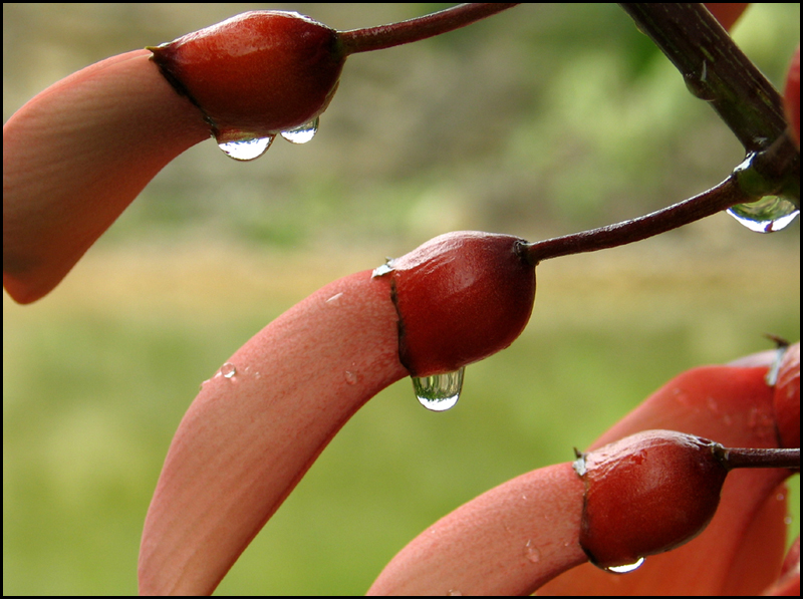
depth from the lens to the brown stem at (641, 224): 9 cm
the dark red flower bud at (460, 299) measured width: 1 cm
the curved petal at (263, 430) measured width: 1 cm
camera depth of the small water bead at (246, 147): 10 cm
